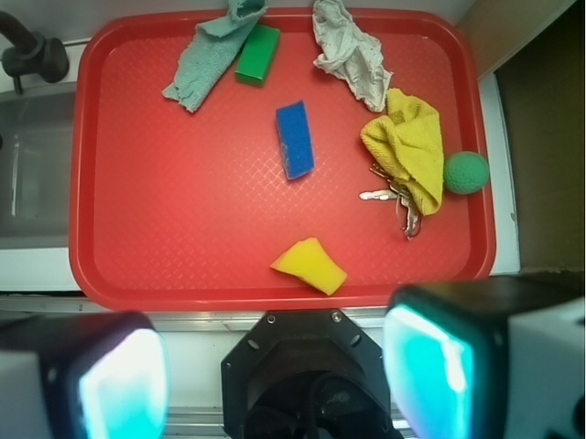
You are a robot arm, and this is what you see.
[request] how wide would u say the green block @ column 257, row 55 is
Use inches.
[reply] Approximately 1.2 in
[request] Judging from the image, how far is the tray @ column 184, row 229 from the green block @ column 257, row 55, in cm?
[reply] Approximately 18.5 cm
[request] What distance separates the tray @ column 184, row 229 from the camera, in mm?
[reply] Approximately 285 mm
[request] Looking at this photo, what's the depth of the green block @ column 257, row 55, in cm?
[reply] Approximately 29.3 cm
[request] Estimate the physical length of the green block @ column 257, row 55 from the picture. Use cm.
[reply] Approximately 6.4 cm
